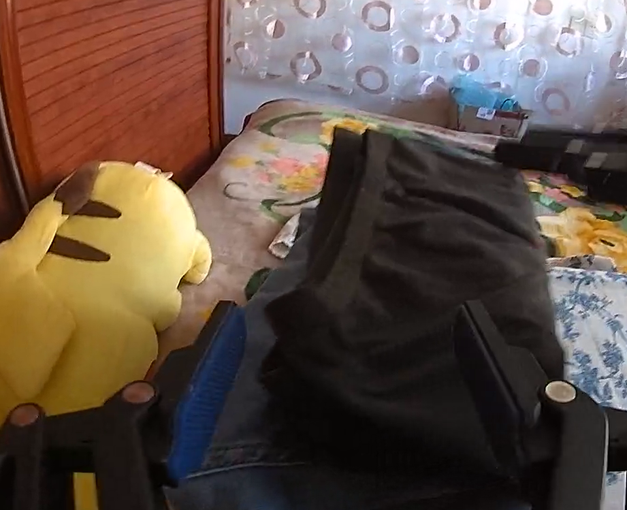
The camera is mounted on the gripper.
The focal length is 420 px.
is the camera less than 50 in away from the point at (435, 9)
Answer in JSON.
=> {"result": false}
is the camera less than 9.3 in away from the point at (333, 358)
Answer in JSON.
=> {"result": true}
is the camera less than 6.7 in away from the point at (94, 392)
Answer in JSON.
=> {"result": false}
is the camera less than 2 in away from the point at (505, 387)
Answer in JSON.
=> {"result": false}
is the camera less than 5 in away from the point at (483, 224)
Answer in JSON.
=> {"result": false}
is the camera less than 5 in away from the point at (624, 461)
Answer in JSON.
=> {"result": true}
